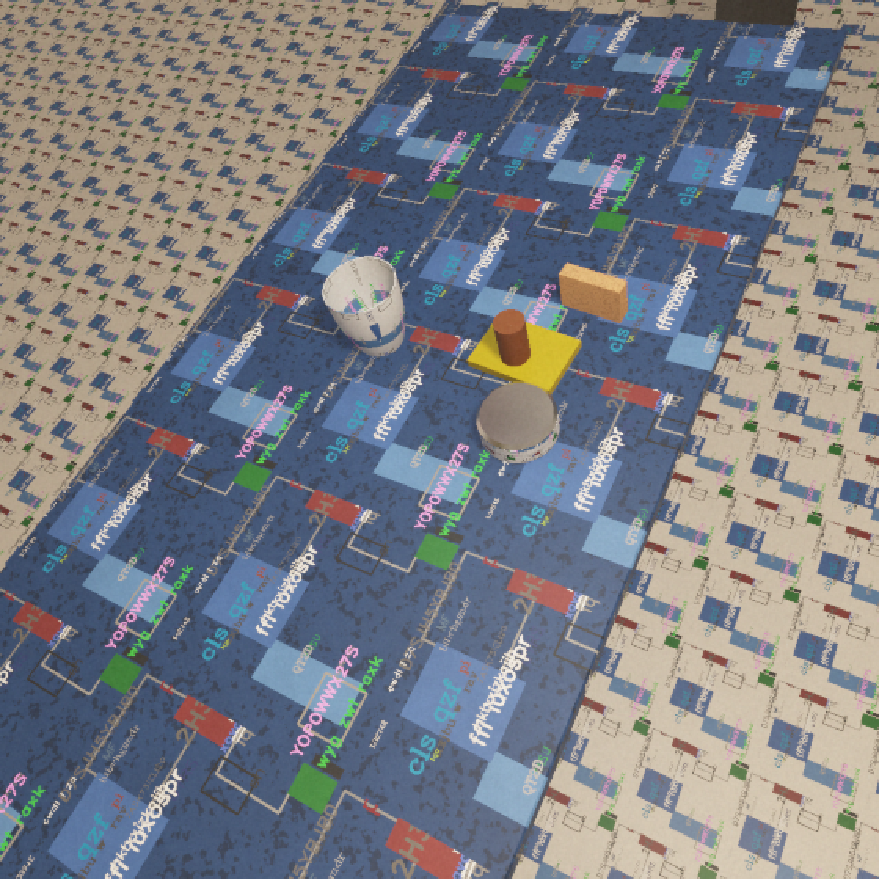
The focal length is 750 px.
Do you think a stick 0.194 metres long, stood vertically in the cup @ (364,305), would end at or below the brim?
no
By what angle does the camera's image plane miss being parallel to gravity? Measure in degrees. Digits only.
56
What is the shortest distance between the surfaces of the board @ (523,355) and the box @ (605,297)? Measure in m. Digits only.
0.046
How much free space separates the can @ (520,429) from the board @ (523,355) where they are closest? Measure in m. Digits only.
0.010
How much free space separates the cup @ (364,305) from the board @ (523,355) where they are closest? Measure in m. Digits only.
0.087
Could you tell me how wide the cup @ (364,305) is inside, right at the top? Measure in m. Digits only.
0.083
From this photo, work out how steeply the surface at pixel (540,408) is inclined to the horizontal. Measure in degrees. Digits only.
0
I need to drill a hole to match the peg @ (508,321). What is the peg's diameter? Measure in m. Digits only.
0.035
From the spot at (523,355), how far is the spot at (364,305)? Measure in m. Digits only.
0.215
